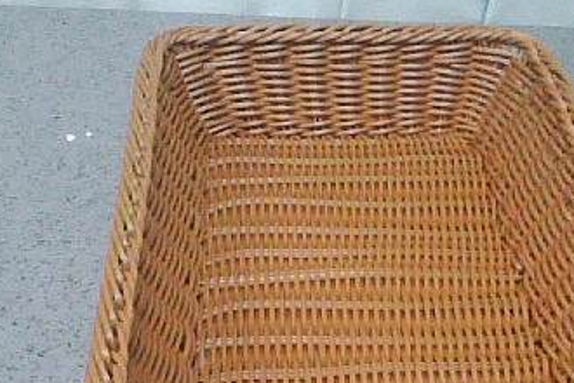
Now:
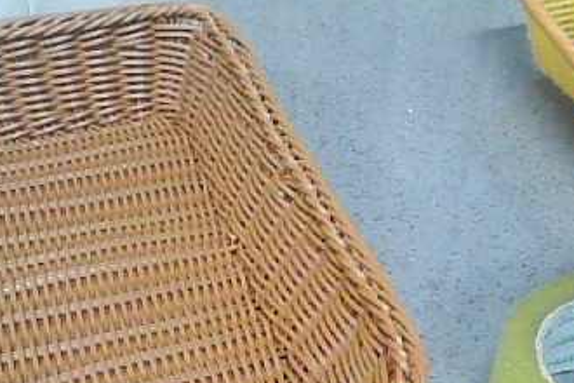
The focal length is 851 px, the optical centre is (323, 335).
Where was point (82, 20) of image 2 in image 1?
[408, 33]
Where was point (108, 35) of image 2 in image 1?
[428, 51]
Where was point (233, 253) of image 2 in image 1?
[518, 282]
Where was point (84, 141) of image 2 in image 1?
[383, 148]
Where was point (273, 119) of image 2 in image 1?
out of view
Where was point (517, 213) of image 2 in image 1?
out of view
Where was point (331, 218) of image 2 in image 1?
out of view
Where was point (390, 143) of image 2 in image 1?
out of view
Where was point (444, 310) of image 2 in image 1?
out of view
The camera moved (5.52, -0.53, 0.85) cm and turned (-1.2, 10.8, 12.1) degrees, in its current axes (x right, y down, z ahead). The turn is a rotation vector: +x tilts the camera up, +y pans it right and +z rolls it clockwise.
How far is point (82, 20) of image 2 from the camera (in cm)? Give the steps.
Same point in image 1: (408, 33)
Lens distortion: small
With the camera's turn undone = (408, 33) rotated by (1.2, -10.8, -12.1) degrees = (180, 17)
Disparity in x = 180 - 82 = 98 px
Pixels from centre = 180 - 323 = -143 px
Depth = (focal length * move right - pixels from centre * move ahead) / disparity = (851 * 5.52 - (-143) * 0.85) / 98 = (4697.52 - (-121.55)) / 98 = 4819.07 / 98 = 49.2 cm
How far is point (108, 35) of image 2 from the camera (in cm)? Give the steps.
Same point in image 1: (428, 51)
Lens distortion: small
With the camera's turn undone = (428, 51) rotated by (1.2, -10.8, -12.1) degrees = (204, 32)
Disparity in x = 204 - 108 = 96 px
Pixels from centre = 204 - 323 = -119 px
Depth = (focal length * move right - pixels from centre * move ahead) / disparity = (851 * 5.52 - (-119) * 0.85) / 96 = (4697.52 - (-101.15)) / 96 = 4798.67 / 96 = 50.0 cm
